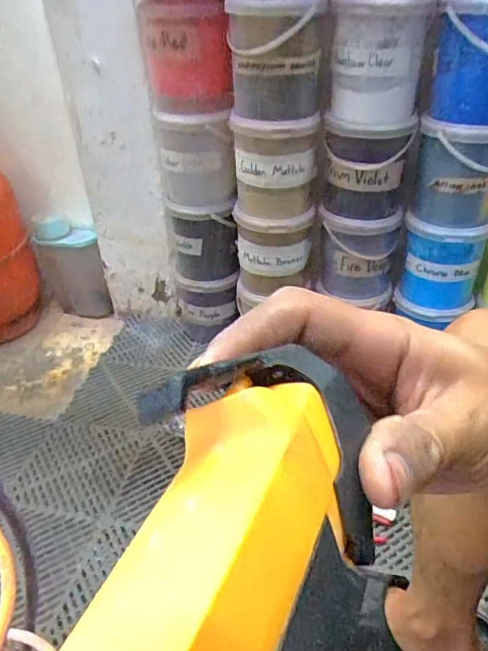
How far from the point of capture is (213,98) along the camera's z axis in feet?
3.201

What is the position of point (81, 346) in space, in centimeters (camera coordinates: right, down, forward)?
(-39.8, 5.5, 126.9)

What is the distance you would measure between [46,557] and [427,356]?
0.791 metres

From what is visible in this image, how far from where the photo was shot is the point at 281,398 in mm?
134

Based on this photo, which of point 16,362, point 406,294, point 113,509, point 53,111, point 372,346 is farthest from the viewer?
point 16,362

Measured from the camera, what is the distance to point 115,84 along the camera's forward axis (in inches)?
42.04

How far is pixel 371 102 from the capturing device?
0.840m

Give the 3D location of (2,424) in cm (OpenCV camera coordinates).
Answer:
(-47.3, 19.5, 101.2)

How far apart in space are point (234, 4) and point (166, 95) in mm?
196

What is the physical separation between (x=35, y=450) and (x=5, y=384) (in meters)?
0.229

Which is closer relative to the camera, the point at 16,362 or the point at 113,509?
the point at 113,509

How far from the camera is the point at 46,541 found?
801 millimetres

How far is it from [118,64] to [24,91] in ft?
0.744

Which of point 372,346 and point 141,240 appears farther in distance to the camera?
point 141,240

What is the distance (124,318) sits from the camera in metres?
1.342

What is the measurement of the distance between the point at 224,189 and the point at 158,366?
402 mm

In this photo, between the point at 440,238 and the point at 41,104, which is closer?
the point at 440,238

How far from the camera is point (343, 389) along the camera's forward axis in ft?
0.494

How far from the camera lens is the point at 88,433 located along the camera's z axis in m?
1.000

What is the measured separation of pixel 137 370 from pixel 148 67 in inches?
23.28

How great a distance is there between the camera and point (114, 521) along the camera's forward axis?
843mm

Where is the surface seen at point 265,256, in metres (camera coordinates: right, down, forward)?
(0.042, -0.132, 1.001)

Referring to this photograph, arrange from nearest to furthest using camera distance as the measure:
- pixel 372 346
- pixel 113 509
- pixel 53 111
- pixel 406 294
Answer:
pixel 372 346 < pixel 113 509 < pixel 406 294 < pixel 53 111
